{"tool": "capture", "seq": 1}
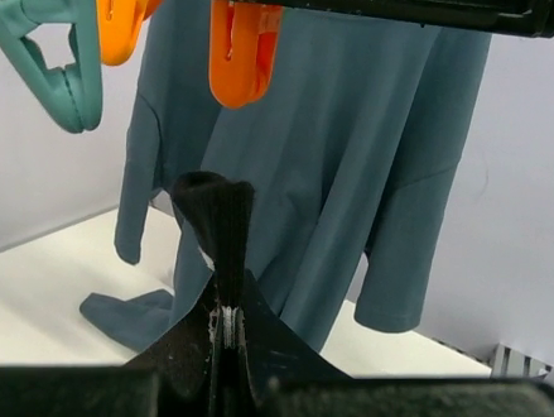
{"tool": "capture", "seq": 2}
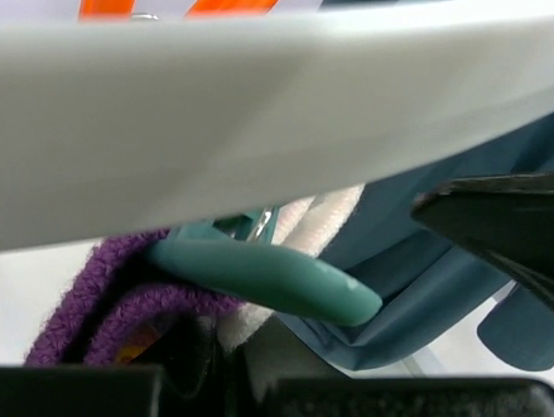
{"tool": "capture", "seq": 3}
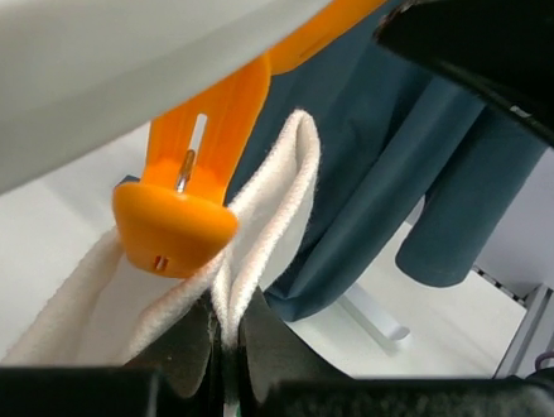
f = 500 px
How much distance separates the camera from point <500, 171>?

approx. 43 centimetres

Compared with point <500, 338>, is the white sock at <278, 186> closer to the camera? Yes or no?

yes

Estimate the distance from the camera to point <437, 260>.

approx. 48 centimetres

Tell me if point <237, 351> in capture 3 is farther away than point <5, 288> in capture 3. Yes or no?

no

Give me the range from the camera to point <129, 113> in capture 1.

approx. 92 centimetres

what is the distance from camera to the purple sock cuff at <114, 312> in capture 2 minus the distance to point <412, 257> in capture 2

approx. -42 centimetres

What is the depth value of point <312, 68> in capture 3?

approx. 43 centimetres

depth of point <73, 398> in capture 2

approx. 3 centimetres

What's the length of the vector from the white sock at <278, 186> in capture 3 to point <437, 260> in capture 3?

approx. 38 centimetres

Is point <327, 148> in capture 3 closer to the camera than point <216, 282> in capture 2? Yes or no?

no

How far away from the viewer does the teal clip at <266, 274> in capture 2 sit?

approx. 8 centimetres

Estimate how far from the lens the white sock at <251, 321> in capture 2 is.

approx. 9 centimetres

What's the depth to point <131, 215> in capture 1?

approx. 53 centimetres

